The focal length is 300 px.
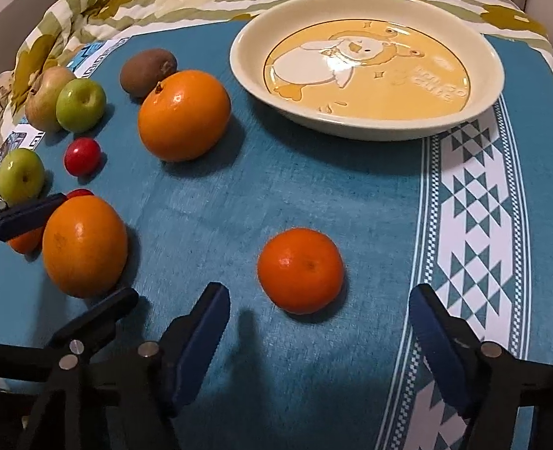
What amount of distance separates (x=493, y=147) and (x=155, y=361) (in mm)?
213

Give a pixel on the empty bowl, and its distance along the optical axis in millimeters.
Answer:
(480,42), 162 millimeters

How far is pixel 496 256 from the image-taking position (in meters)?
0.126

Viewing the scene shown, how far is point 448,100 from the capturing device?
0.170m

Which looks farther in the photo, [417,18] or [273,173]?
[417,18]

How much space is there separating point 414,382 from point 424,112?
0.529 feet

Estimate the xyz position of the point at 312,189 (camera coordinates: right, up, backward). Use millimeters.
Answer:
(20, 20, -165)

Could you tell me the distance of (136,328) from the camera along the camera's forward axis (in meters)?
0.148

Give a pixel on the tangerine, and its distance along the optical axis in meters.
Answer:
(301,270), 0.117 meters

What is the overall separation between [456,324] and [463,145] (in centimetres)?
13.2

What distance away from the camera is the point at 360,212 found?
154mm

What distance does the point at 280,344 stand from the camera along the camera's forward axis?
0.434 ft

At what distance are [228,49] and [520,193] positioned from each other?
277 mm

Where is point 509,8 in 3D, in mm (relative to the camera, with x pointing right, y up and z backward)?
(710, 694, -537)

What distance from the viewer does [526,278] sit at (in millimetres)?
116

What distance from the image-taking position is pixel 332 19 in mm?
234

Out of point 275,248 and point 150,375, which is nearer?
point 150,375

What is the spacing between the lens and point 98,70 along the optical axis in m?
0.309

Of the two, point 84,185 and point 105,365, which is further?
point 84,185
